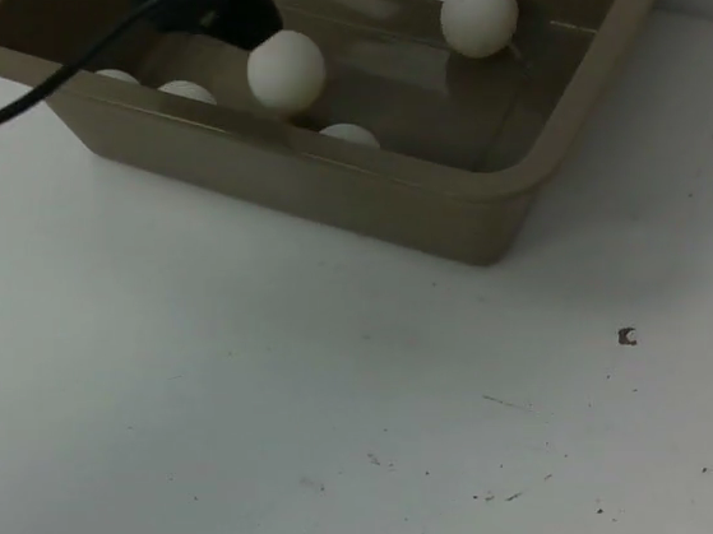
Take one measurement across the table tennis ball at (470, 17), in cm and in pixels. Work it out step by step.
Actual size ~ 3.9 cm
Endpoints: (440, 17), (517, 17)
Size in the image = 517 - 440 = 77 px
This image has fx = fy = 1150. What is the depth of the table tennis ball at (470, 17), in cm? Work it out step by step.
Distance = focal length * actual size / size in the image = 1150 * 3.9 / 77 = 58.2 cm
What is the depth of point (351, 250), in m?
0.570
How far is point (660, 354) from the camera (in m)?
0.512
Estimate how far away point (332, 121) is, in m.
0.612
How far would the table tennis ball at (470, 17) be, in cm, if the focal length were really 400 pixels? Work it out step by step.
Distance = focal length * actual size / size in the image = 400 * 3.9 / 77 = 20.3 cm
